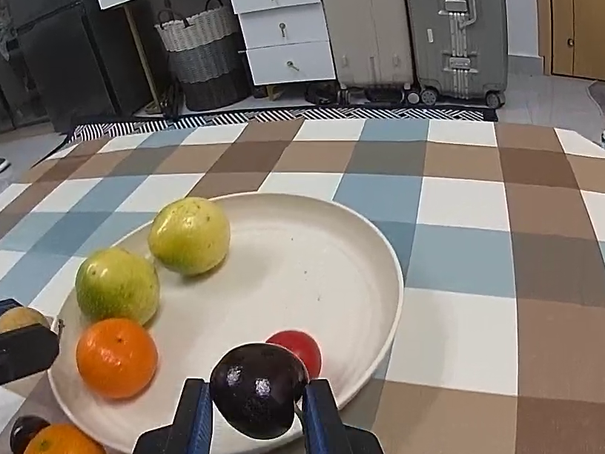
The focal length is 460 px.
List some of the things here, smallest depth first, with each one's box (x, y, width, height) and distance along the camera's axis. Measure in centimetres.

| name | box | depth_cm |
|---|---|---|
| red cherry tomato | [267, 330, 55, 49] | 19.8 |
| yellow-green fruit | [75, 247, 84, 78] | 23.2 |
| yellow-green fruit | [148, 197, 83, 79] | 26.2 |

